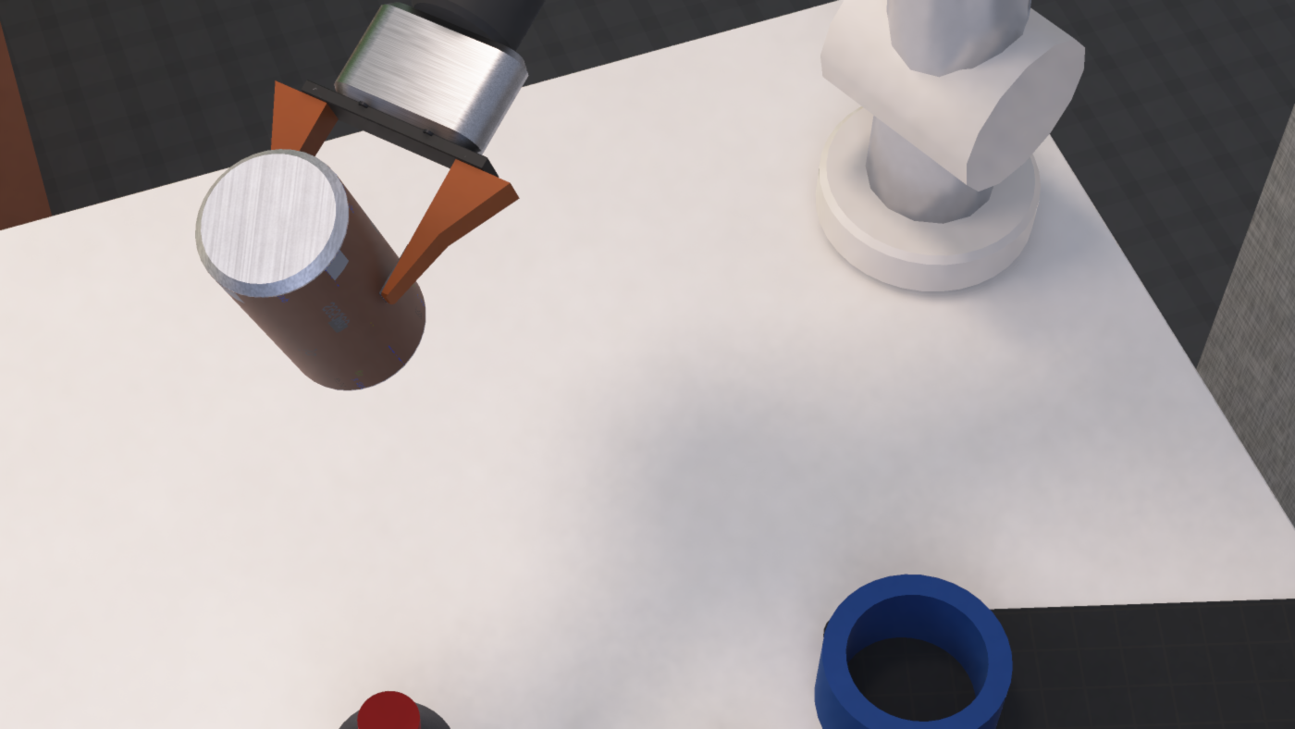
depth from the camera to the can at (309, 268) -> ~1.01 metres
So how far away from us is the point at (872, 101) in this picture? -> ~1.45 metres
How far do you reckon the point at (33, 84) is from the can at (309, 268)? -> ~1.77 metres
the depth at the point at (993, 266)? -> ~1.52 metres
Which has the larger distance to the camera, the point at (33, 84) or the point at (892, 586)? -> the point at (33, 84)
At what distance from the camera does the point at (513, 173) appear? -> ~1.57 metres
